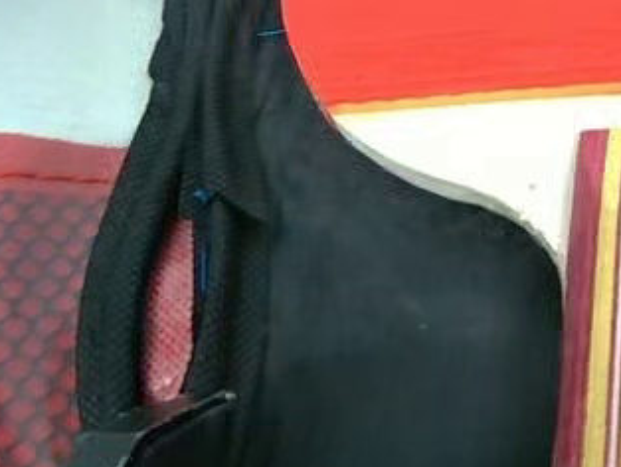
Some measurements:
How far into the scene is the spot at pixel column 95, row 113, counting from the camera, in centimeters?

16.7 cm

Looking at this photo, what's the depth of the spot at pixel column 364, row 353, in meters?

0.110 m

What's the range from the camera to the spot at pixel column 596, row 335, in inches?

3.5 in

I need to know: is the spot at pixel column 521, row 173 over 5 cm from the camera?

yep

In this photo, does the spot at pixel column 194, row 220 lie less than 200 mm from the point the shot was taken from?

yep

